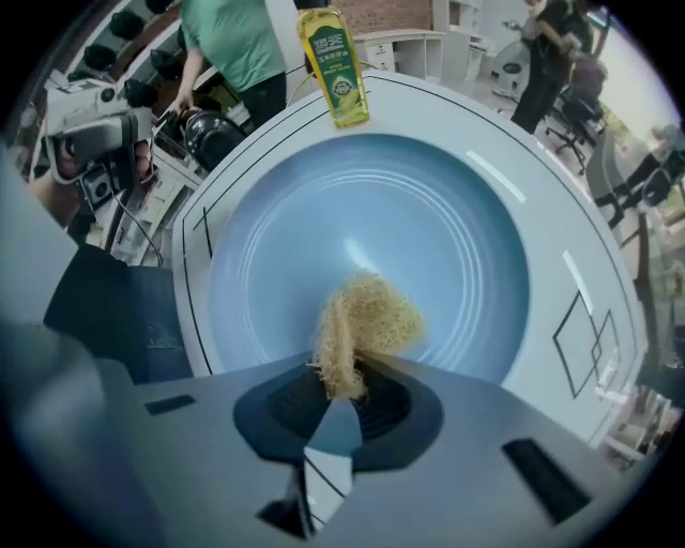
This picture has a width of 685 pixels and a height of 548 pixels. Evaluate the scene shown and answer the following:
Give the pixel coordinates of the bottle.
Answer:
(334, 54)

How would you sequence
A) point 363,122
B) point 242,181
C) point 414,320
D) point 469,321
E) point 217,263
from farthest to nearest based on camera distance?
point 242,181, point 363,122, point 217,263, point 414,320, point 469,321

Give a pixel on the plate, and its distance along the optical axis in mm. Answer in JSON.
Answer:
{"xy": [419, 213], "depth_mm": 115}

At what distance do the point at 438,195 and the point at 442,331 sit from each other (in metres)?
0.100

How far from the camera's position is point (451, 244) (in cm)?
10.2

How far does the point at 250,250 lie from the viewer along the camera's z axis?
153 millimetres

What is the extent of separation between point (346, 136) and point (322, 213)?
7.5 cm

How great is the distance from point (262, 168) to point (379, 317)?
0.255 metres

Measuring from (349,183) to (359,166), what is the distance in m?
0.019

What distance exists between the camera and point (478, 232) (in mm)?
90

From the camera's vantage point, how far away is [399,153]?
114 mm

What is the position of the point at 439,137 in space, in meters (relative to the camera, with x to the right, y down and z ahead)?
(0.112, -0.152, 0.138)

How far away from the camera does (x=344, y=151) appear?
0.431 feet

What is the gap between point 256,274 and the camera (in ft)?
0.485

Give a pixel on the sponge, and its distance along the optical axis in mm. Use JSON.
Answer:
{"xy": [362, 320], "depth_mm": 112}

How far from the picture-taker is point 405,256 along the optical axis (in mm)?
115

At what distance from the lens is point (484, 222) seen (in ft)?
0.280

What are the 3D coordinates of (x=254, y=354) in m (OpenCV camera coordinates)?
(-0.079, 0.077, 0.127)

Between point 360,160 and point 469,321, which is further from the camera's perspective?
point 360,160

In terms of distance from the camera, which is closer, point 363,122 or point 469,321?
point 469,321
